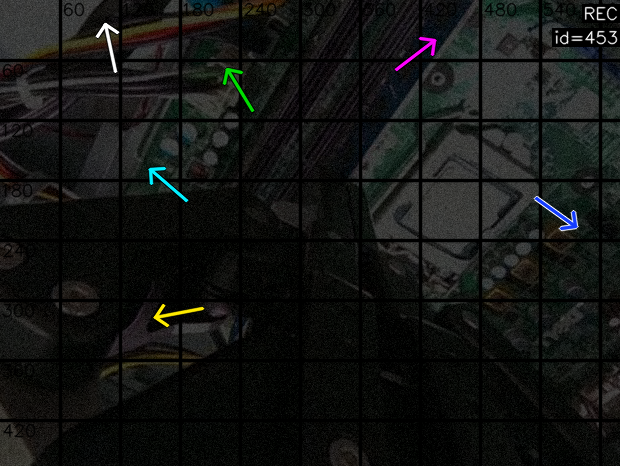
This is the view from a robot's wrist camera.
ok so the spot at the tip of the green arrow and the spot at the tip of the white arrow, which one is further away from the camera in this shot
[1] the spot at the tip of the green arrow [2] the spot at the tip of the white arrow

1

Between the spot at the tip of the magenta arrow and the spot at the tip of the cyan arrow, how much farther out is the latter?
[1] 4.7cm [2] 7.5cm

1

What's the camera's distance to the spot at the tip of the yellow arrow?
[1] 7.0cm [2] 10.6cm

2

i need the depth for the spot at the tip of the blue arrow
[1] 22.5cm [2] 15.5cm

1

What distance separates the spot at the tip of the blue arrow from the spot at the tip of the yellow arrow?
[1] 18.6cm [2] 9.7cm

1

